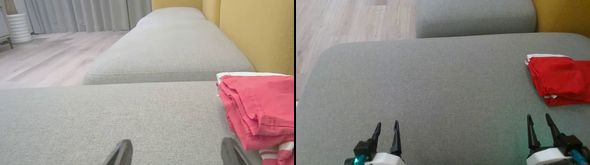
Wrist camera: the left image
[request] What's the distance to the spot at pixel 59,18 from the camera position?
[reply] 4.07 meters
[request] Say the depth of the spot at pixel 8,7.
[reply] 3.44 meters
[request] Check: the spot at pixel 222,13 nearer than 3.5 meters to camera?
[reply] Yes
[request] For my depth test, please say which of the spot at pixel 11,47 and the spot at pixel 211,74 is the farther object.
[reply] The spot at pixel 11,47
